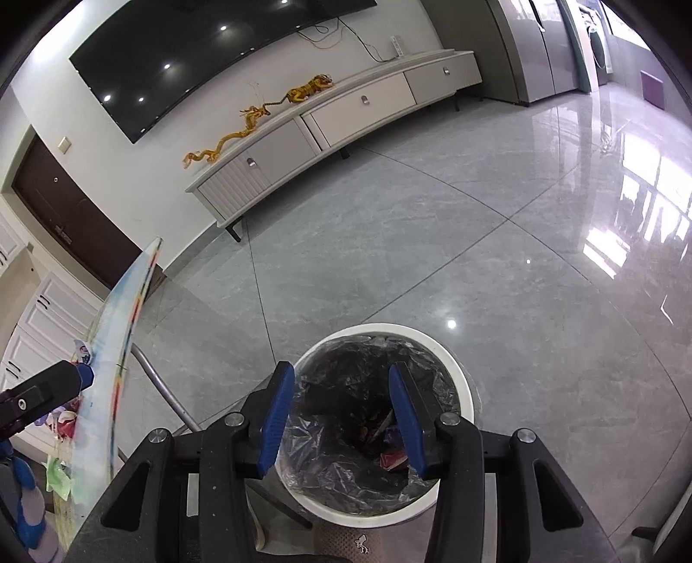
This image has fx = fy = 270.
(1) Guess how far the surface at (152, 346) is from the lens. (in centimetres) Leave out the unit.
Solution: 122.1
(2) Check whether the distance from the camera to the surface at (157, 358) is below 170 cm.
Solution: Yep
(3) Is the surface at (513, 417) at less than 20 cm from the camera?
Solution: Nope
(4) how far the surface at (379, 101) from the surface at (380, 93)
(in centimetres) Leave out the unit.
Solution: 4.7
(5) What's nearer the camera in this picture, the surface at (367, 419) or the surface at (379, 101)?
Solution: surface at (367, 419)
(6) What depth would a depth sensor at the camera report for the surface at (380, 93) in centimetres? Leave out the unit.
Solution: 104.8
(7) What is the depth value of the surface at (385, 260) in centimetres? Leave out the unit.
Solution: 78.7
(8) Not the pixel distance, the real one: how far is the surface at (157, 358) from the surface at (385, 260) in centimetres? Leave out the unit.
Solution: 121.1
